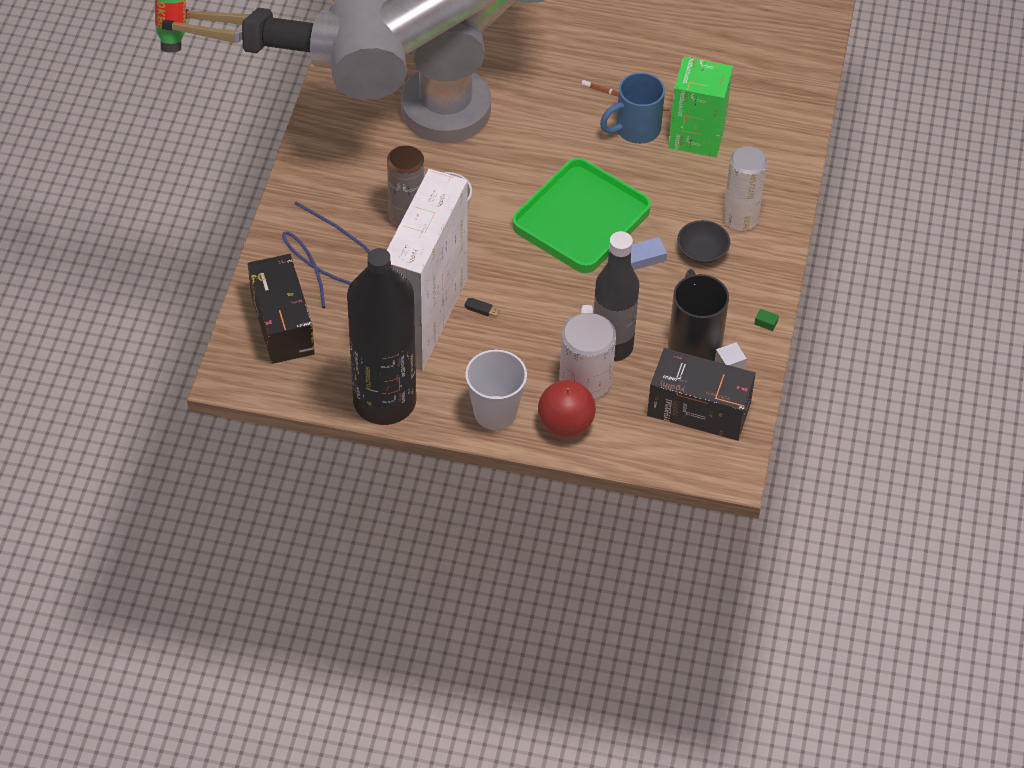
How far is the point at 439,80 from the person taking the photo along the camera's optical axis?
3.592 metres

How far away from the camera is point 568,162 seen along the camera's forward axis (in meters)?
3.648

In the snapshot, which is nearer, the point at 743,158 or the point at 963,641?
the point at 743,158

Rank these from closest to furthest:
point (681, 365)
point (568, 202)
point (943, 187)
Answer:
point (681, 365) < point (568, 202) < point (943, 187)

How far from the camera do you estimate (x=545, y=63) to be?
3792 millimetres

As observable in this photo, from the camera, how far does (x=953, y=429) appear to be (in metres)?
4.270

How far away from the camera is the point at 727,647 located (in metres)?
4.003

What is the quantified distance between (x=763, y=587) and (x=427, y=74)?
1.075m

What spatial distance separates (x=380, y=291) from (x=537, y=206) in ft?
1.663

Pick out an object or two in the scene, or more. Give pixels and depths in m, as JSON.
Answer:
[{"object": "can", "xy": [403, 180], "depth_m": 3.494}, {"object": "box", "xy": [700, 106], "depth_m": 3.604}]

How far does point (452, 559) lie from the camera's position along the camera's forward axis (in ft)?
13.431

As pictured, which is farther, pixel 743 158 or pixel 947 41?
pixel 947 41

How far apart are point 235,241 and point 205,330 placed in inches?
8.25

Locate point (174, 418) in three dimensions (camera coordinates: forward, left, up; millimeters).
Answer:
(4254, 584, -60)

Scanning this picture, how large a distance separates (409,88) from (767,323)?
66.9 cm

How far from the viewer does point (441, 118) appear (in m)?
3.673

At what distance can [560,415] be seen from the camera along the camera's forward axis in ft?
10.897

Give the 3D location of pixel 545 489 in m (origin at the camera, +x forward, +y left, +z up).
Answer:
(4.180, -0.057, -0.179)
